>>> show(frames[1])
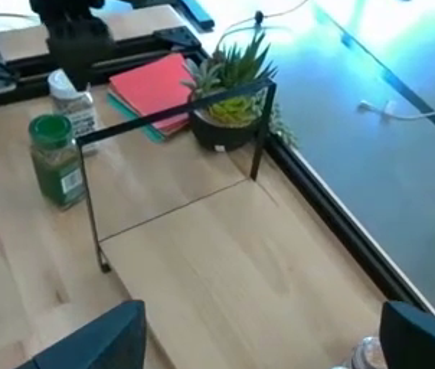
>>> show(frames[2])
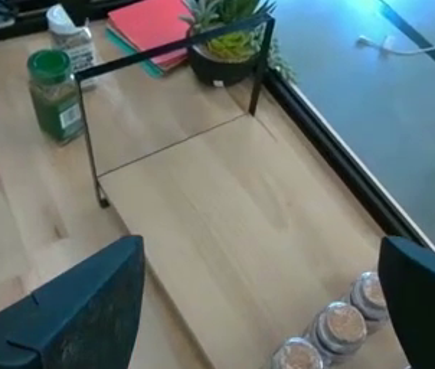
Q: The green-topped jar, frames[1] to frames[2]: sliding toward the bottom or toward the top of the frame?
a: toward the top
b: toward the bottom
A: a
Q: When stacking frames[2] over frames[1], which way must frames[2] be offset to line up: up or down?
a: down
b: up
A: a
